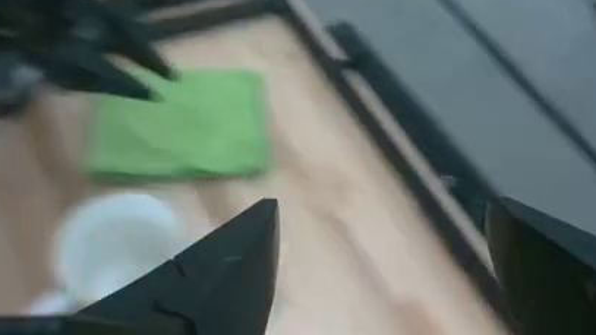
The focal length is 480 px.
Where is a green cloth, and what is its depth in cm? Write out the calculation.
Position in the image: (194, 135)
Edge pixels: (92, 125), (265, 125)
Apparent size = 265 - 92 = 173 px
Real size ≈ 18.7 cm
Depth = focal length × real size / apparent size = 480 × 18.7 / 173 = 51.9 cm
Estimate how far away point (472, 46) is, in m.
2.159
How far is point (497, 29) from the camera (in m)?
2.269
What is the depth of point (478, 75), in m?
2.047
